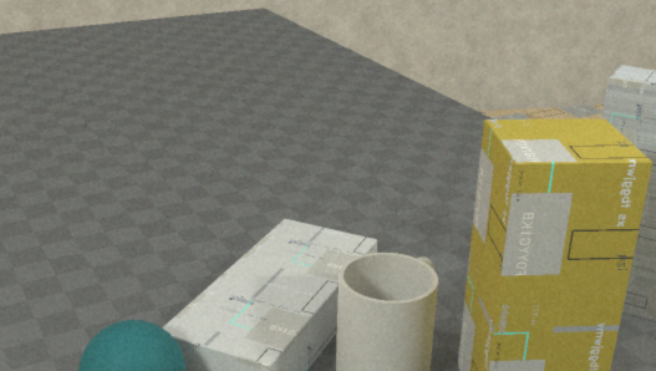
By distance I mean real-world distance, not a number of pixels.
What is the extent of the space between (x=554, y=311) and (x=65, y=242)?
452mm

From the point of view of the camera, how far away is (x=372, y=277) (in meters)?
0.597

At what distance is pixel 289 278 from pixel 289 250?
0.042 metres

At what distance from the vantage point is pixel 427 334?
1.832ft

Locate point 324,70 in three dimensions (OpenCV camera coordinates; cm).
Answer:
(-0.6, -17.2, 126.0)

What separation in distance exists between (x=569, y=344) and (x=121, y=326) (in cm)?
27.9

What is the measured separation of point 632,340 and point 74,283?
1.469ft

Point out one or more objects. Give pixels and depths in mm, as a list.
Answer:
- mug [384, 329]: 541 mm

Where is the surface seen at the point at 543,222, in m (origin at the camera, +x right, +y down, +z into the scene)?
(0.123, 0.021, 0.480)

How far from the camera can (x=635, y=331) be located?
2.125 ft

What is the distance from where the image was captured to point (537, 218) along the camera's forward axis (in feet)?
1.572

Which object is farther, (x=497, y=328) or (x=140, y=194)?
(x=140, y=194)

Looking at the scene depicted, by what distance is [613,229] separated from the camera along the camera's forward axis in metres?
0.486

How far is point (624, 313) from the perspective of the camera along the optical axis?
671 mm

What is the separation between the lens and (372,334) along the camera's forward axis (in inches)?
21.44

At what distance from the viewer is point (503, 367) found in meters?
0.522
